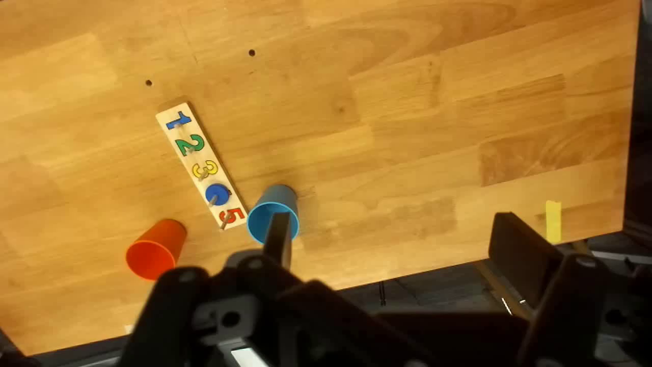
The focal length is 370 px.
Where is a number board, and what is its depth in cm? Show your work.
Position in the image: (177, 120)
Endpoints: (170, 108), (237, 225)
Apparent span = √((237 − 170)² + (225 − 108)²) = 135 px
True span ≈ 21.6 cm
Distance from the camera = focal length × true span / apparent span = 370 × 21.6 / 135 = 59.2 cm
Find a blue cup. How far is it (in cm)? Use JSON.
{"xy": [277, 202], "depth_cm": 54.7}
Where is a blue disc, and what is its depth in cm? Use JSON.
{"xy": [216, 190], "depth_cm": 61.0}
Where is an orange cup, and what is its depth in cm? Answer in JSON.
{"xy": [155, 260], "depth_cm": 63.1}
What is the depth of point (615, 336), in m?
0.115
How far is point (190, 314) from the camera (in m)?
0.091
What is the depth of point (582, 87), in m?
0.545
